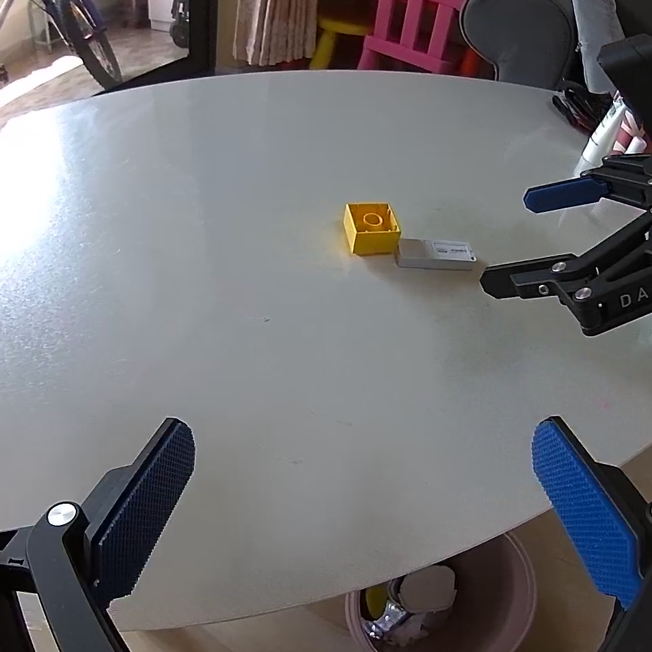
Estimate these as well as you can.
From the camera's view, relative to the yellow toy block at pixel (372, 227), the pink bin at pixel (489, 618) is on the right.
Looking at the image, the pink bin at pixel (489, 618) is positioned relative to the yellow toy block at pixel (372, 227) in this vertical direction: down.
Pushing the yellow toy block at pixel (372, 227) to the pink bin at pixel (489, 618) moves it, in depth from the camera, farther
